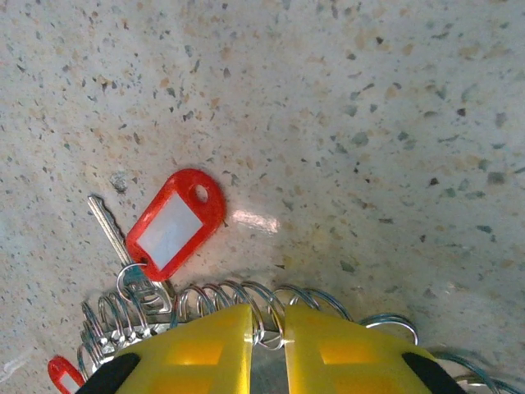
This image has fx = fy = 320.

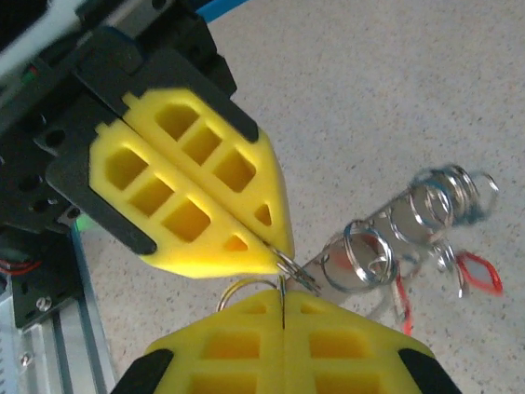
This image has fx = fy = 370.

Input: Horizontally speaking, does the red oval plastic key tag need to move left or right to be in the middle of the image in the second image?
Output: left
